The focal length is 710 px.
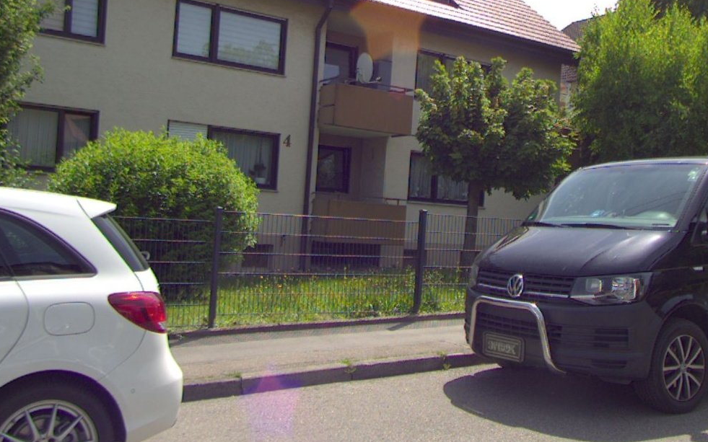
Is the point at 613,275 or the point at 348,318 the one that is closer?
the point at 613,275

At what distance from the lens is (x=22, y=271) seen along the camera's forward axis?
3357mm

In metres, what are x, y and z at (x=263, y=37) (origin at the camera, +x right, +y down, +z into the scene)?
(-2.15, -4.19, 16.76)

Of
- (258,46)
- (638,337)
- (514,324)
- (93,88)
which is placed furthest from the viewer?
(258,46)

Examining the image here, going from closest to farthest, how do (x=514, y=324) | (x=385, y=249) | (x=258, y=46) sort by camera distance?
(x=514, y=324) → (x=258, y=46) → (x=385, y=249)

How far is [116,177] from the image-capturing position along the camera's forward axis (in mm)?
10008

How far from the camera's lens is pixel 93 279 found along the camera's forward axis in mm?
3549

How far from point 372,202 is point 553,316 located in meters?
12.1

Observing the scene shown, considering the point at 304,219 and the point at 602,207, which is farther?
the point at 304,219

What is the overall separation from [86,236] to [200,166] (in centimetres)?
689

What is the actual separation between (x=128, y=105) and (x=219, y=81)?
214 cm

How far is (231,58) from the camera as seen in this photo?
641 inches

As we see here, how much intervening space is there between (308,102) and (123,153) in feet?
23.8

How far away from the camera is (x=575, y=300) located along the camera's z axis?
5.16 meters

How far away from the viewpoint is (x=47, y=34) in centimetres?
1399

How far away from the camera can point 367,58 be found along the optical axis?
16114mm

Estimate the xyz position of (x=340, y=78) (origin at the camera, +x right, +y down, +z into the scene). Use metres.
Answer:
(-0.36, -3.70, 19.14)

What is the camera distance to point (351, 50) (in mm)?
19351

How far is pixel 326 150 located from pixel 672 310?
49.6 feet

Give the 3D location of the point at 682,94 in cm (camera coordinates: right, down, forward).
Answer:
(839, -311, 1798)

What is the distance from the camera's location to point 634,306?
16.5 ft

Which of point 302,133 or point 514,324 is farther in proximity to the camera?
point 302,133

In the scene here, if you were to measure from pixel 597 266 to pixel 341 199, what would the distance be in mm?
11806
